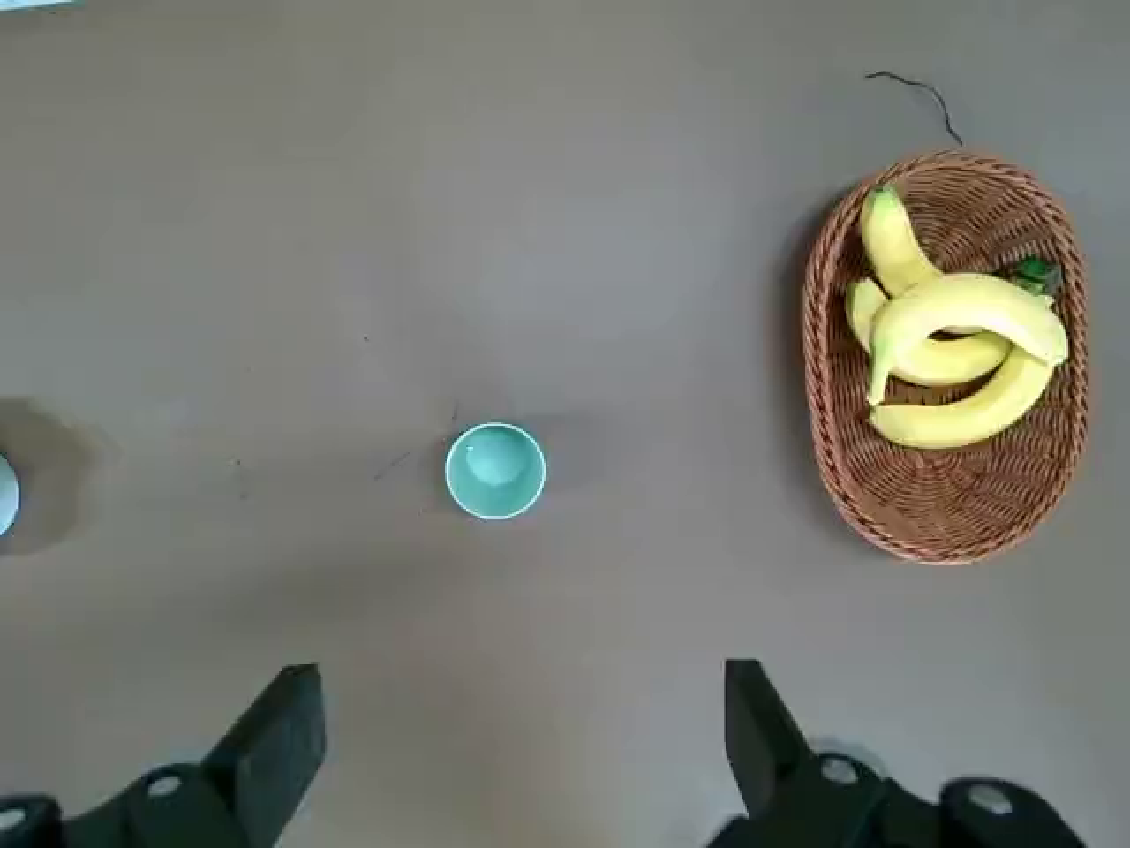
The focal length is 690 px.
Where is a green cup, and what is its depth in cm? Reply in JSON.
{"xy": [497, 463], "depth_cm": 60.7}
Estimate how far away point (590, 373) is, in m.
0.61
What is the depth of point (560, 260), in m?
0.60
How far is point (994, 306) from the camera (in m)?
0.55
